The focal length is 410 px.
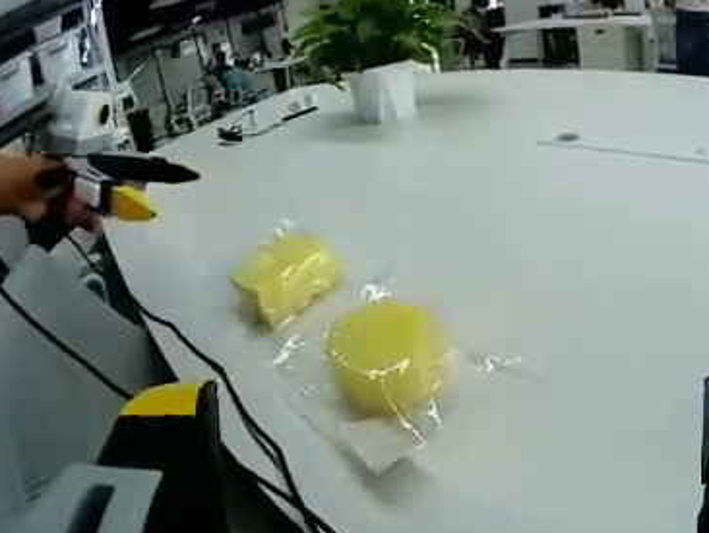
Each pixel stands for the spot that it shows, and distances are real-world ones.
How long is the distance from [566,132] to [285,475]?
608 millimetres

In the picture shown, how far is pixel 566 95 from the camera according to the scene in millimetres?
727

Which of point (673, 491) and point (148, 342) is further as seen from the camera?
point (148, 342)

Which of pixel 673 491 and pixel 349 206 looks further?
pixel 349 206

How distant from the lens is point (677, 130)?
45.9cm

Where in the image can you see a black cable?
[274,448]

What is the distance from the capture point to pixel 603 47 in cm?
235.8

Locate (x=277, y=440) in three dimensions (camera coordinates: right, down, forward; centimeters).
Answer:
(-6.0, 12.3, 27.0)

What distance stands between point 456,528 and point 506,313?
0.571 ft

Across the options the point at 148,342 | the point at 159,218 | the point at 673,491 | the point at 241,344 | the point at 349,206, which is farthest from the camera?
the point at 159,218

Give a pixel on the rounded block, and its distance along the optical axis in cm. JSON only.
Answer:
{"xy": [388, 351], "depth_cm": 25.4}

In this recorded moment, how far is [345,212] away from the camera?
0.536 meters

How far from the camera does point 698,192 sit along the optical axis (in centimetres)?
32.6

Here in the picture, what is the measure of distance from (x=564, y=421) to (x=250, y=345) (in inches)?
10.51

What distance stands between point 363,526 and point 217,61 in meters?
6.595

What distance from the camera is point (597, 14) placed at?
271.5 cm

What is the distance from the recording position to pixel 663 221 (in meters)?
0.315

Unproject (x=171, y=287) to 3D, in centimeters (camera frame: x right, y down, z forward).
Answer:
(-24.5, 3.5, 50.5)

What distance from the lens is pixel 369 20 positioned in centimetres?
70.5
